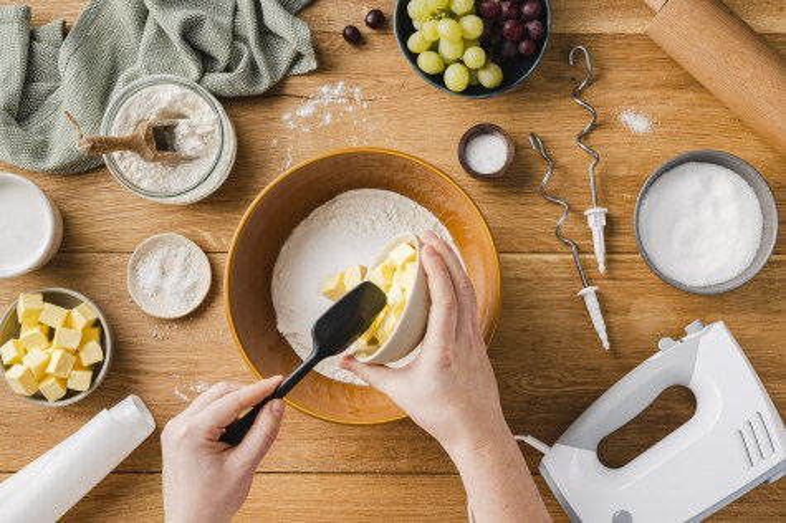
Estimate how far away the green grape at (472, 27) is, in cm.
97.5
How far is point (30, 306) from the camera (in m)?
1.022
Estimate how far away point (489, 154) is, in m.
1.026
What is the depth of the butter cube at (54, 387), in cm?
101.6
